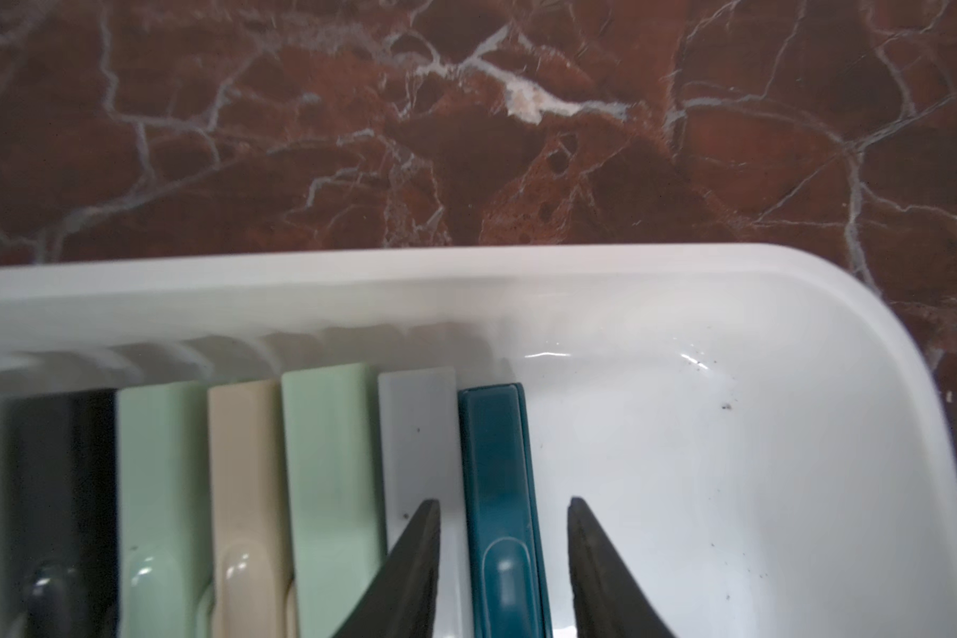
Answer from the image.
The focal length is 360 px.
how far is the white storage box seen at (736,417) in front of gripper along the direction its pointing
roughly 6.3 centimetres
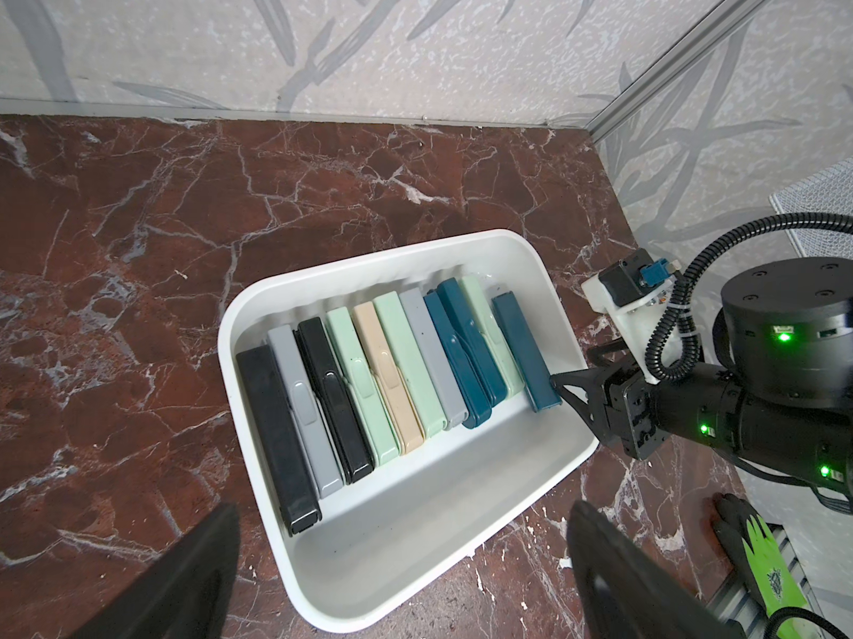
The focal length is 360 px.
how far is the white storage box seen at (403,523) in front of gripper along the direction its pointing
roughly 15.4 centimetres
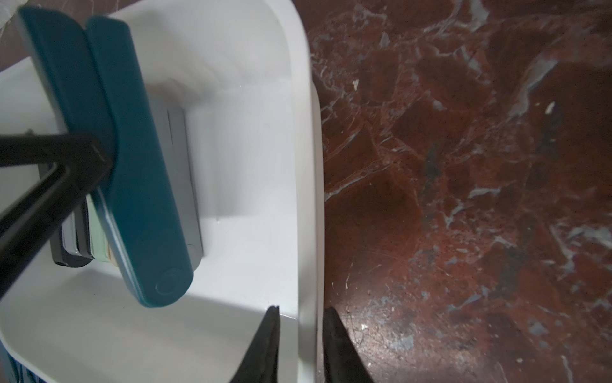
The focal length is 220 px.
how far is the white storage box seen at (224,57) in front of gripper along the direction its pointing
roughly 10.6 centimetres
